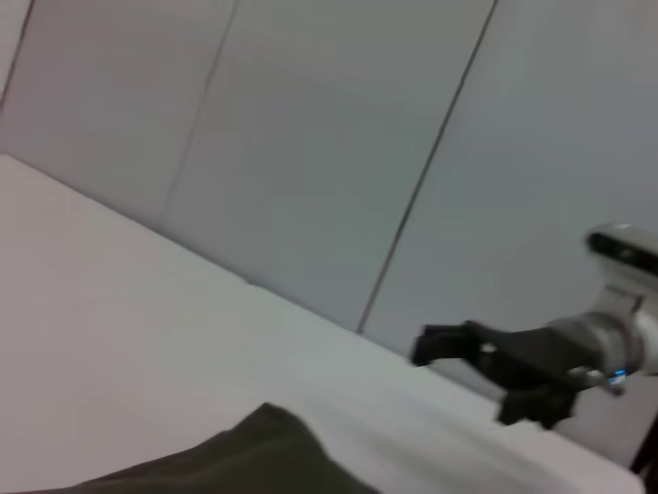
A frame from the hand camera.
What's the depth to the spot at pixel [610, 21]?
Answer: Somewhere near 73.2 centimeters.
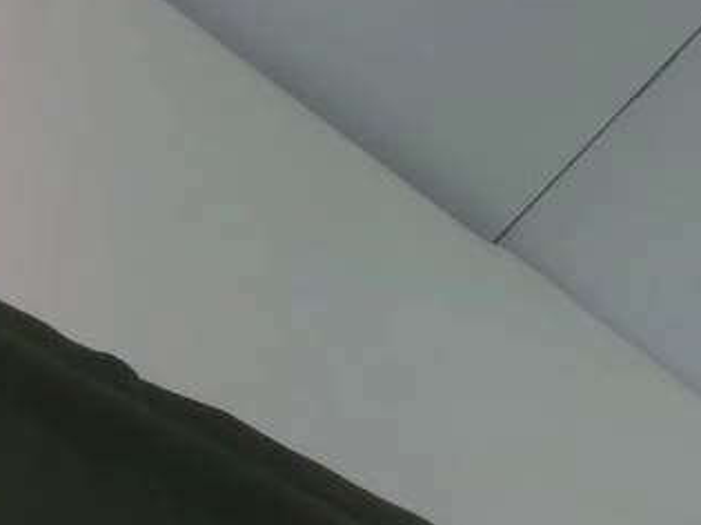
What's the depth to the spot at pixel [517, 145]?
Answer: Somewhere near 96.5 centimeters.
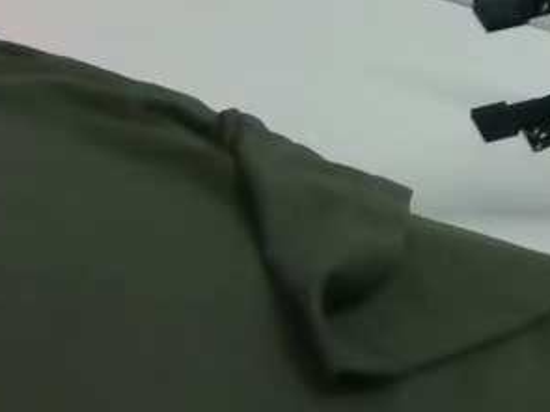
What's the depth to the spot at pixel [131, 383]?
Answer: Somewhere near 39.1 centimeters.
